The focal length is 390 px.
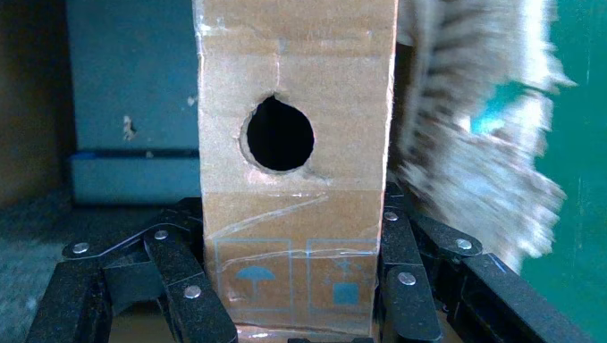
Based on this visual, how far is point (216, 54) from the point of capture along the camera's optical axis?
9.2cm

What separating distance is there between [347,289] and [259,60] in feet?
0.213

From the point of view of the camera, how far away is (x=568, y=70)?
302mm

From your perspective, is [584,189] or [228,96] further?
[584,189]

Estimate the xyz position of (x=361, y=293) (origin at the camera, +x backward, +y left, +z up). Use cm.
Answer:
(-10.8, -1.6, -3.3)

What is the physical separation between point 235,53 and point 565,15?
0.302 metres

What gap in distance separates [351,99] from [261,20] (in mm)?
29

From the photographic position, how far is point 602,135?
0.317m

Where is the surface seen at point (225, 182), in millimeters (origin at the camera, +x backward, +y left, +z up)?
(-101, 20, -3)

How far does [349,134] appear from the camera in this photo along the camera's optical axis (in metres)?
0.097

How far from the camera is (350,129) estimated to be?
0.318 ft

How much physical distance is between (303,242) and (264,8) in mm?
60

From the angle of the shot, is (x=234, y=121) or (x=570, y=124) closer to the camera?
(x=234, y=121)

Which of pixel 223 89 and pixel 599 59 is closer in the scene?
pixel 223 89

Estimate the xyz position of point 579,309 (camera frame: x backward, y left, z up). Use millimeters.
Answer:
(-355, -243, -122)

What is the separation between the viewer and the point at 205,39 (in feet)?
0.300

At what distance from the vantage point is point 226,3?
8.9cm

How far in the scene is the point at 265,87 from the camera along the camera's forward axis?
9.4cm

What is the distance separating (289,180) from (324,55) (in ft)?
0.105

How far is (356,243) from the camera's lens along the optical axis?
0.104 m
